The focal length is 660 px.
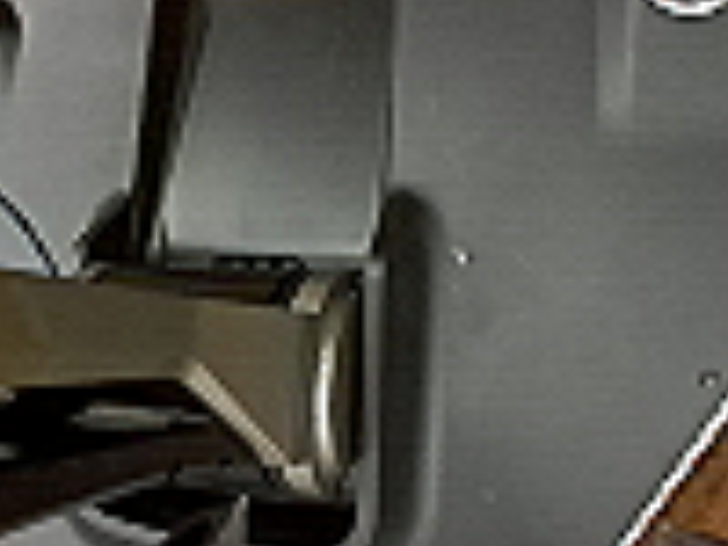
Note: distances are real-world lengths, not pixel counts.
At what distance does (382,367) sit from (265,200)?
0.511ft

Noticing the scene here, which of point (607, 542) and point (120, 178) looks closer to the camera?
point (607, 542)

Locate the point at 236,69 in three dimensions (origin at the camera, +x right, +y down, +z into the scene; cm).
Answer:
(-9.7, -15.5, 49.3)

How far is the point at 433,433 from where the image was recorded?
1.261ft

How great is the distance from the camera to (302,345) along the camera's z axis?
1.085ft

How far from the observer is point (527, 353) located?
0.381m

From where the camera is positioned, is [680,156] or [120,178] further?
[120,178]

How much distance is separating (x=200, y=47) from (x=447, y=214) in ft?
0.823

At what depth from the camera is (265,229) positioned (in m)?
0.466

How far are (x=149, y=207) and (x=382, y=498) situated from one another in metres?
0.264

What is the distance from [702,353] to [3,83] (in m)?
0.529

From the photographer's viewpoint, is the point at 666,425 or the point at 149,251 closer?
the point at 666,425

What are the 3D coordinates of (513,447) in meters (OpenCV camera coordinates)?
(0.084, 0.099, 0.377)

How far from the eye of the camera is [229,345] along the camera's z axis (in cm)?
28.0

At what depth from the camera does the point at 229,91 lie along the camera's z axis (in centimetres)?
49.4

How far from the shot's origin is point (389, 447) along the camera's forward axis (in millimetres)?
387

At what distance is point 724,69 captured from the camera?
0.371 meters

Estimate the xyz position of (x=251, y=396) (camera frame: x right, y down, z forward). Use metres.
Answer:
(-0.051, 0.056, 0.296)

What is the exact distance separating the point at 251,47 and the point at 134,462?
1.137ft

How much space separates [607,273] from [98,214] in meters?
0.344

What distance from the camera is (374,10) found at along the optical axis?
461 mm
